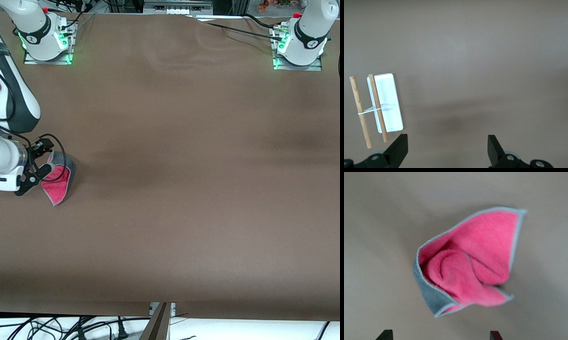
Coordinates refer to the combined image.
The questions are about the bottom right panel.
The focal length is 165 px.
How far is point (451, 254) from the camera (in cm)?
21.4
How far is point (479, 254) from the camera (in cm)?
22.8
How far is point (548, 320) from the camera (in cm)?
25.4
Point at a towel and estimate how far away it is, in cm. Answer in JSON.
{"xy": [471, 265], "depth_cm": 22.3}
